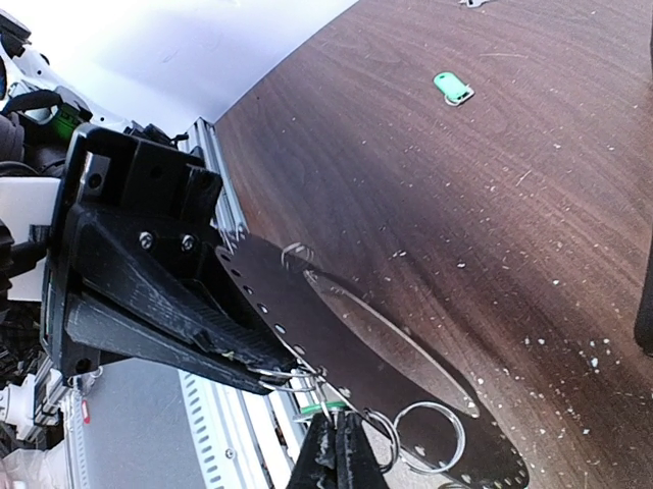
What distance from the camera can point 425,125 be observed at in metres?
0.321

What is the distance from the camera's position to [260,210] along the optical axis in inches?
15.84

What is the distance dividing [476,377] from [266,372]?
0.553 ft

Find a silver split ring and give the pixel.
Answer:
(429, 439)

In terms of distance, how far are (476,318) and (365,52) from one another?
0.387 m

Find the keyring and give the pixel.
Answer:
[288,380]

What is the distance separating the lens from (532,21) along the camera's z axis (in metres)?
0.301

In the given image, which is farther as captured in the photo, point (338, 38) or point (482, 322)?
point (338, 38)

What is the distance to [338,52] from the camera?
47.4cm

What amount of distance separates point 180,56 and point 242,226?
40.3 centimetres

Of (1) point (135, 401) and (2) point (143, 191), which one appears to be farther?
(1) point (135, 401)

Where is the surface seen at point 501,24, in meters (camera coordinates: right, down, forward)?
(0.204, -0.260, 0.324)

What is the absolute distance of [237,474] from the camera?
0.263m

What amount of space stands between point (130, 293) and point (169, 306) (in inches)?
0.58

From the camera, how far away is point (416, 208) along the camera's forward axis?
0.288 metres

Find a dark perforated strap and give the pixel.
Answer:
[307, 317]

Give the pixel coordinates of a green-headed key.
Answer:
(314, 410)

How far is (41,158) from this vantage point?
14.0 centimetres

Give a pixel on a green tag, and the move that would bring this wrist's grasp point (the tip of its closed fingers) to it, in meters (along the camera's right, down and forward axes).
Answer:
[449,89], offset (0.121, -0.214, 0.231)

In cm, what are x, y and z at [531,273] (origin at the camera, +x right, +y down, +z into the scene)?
(13.9, 2.2, 21.4)

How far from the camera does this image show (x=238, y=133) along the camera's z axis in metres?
0.523

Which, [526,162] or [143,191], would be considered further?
[526,162]
